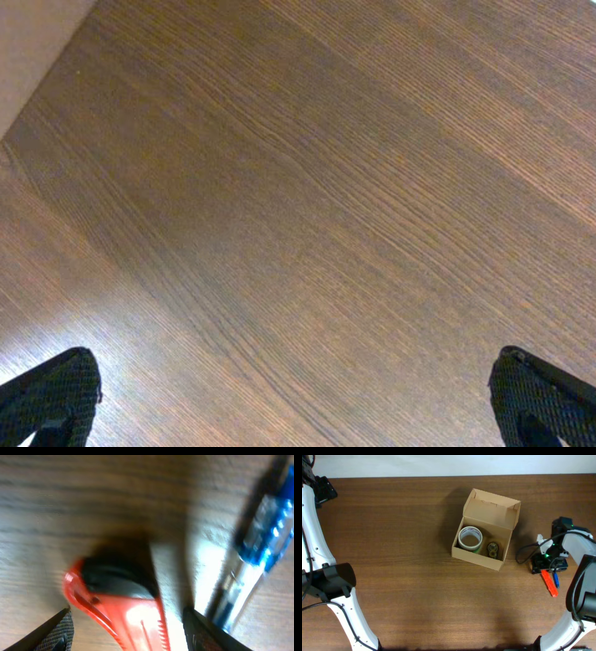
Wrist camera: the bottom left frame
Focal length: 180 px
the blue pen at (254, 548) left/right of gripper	right
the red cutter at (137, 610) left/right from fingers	right: 0.004 meters
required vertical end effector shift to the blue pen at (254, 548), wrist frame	up: 0.045 meters
